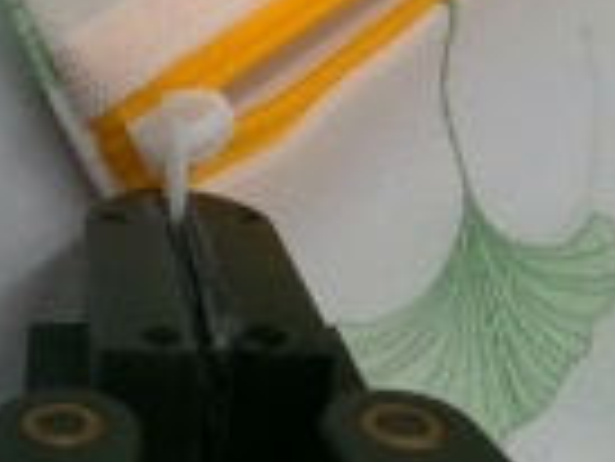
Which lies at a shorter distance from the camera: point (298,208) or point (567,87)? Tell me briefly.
Between point (298,208) and point (567,87), the one that comes first in depth is point (298,208).
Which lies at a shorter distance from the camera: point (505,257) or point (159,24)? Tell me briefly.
Between point (505,257) and point (159,24), the one that comes first in depth is point (159,24).
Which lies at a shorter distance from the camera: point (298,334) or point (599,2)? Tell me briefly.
Between point (298,334) and point (599,2), the one that comes first in depth is point (298,334).
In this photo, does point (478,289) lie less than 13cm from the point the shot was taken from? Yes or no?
No.
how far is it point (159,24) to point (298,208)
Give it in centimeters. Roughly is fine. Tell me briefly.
The actual distance between point (159,24) and point (298,208) is close to 4cm.
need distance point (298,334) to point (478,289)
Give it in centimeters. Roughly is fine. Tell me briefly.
Point (298,334) and point (478,289) are 9cm apart.
